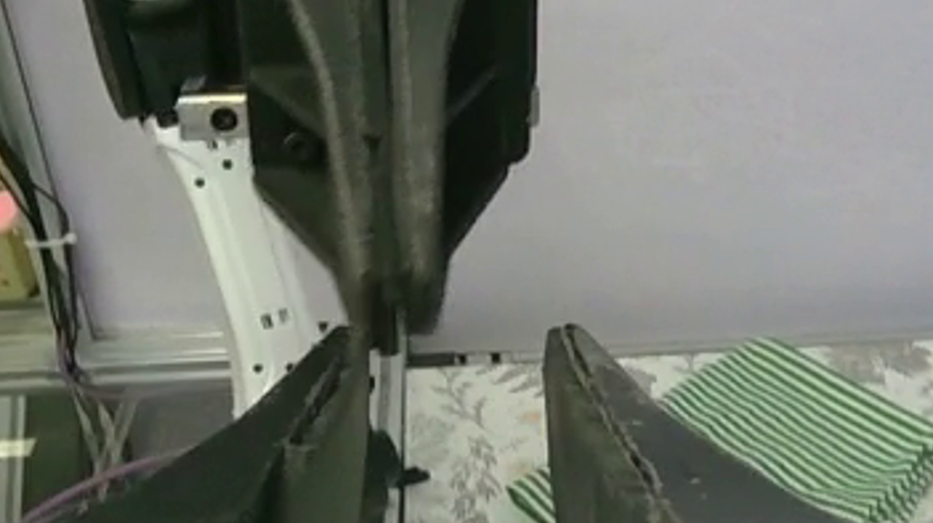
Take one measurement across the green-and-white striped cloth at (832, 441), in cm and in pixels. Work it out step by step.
Actual size ≈ 18.8 cm
Edge pixels: (699, 370), (924, 491)
Apparent size = sqrt((924 - 699)^2 + (491 - 370)^2) = 255 px
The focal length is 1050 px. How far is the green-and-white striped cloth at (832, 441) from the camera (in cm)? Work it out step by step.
Depth = focal length * actual size / apparent size = 1050 * 18.8 / 255 = 77.4 cm
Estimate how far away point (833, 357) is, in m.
0.875
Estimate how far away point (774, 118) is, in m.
0.861
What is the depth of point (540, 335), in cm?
96.4
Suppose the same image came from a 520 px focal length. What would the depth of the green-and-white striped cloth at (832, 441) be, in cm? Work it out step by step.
Depth = focal length * actual size / apparent size = 520 * 18.8 / 255 = 38.3 cm
